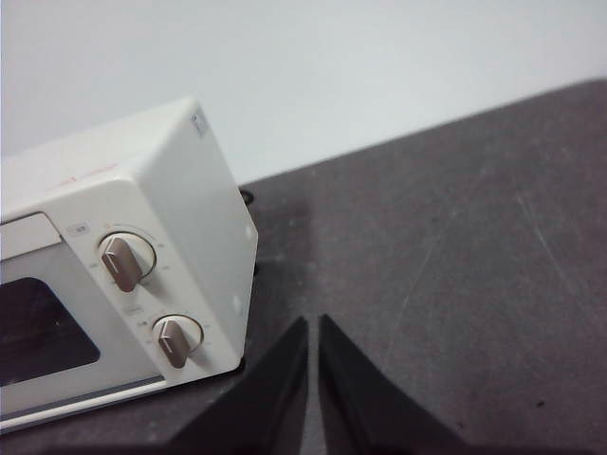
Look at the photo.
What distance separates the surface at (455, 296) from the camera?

Roughly 15 inches.

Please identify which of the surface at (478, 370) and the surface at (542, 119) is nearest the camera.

The surface at (478, 370).

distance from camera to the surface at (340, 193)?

Roughly 24 inches.

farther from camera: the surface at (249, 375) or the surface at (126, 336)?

The surface at (126, 336).

